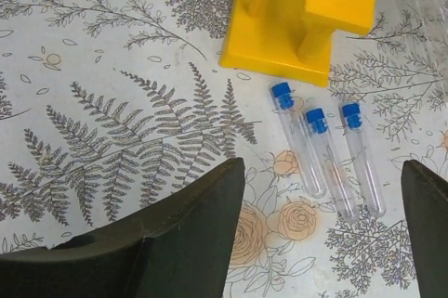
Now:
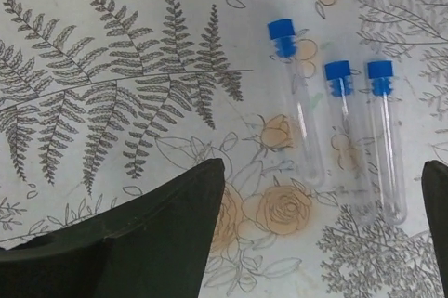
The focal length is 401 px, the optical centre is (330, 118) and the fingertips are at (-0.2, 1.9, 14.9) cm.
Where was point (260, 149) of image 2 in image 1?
[274, 177]
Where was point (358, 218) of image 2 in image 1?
[350, 219]
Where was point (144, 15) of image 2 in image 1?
[179, 90]
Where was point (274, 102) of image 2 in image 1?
[279, 141]
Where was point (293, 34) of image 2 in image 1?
[290, 92]
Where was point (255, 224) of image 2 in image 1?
[277, 234]
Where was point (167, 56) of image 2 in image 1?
[199, 117]
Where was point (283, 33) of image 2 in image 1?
[283, 92]
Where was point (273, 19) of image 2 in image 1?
[273, 84]
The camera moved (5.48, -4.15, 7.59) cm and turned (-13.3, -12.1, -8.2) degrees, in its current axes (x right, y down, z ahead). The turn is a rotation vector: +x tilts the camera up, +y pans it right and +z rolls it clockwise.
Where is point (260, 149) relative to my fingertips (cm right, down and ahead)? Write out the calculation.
In image 1: (274, 177)
Lens distortion: small
Without the rotation = (274, 177) rotated by (13.3, 12.1, 8.2) degrees = (358, 81)
Parallax in x = 358 - 260 = 98 px
Pixels from centre = 358 - 330 = 28 px
Depth = (focal length * move right - pixels from centre * move ahead) / parallax = (401 * 5.48 - 28 * 7.59) / 98 = (2197.48 - 212.52) / 98 = 1984.96 / 98 = 20.3 cm
Right of the camera = (x - centre x) * depth / focal length = (260 - 330) * 20.3 / 401 = -3.5 cm
Down from the camera = (y - centre y) * depth / focal length = (149 - 118) * 20.3 / 401 = 1.6 cm
From the fingertips = (right, down, depth) - fingertips = (-3.5, 1.6, 20.3) - (-0.2, 1.9, 14.9) = (-3.3, -0.3, 5.4) cm
If I closed now, would that point be between the fingertips? no
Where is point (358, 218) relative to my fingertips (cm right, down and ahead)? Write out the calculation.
In image 1: (350, 219)
Lens distortion: small
Without the rotation = (350, 219) rotated by (13.3, 12.1, 8.2) degrees = (427, 133)
Parallax in y = 133 - 218 = -85 px
Pixels from centre = 133 - 118 = 15 px
Depth = (focal length * move down - pixels from centre * move ahead) / parallax = (401 * (-4.15) - 15 * 7.59) / (-85) = (-1664.15 - 113.85) / (-85) = -1778 / (-85) = 20.9 cm
Right of the camera = (x - centre x) * depth / focal length = (358 - 330) * 20.9 / 401 = 1.5 cm
Down from the camera = (y - centre y) * depth / focal length = (218 - 118) * 20.9 / 401 = 5.2 cm
From the fingertips = (right, down, depth) - fingertips = (1.5, 5.2, 20.9) - (-0.2, 1.9, 14.9) = (1.7, 3.3, 6.0) cm
If I closed now, would that point be between the fingertips? no
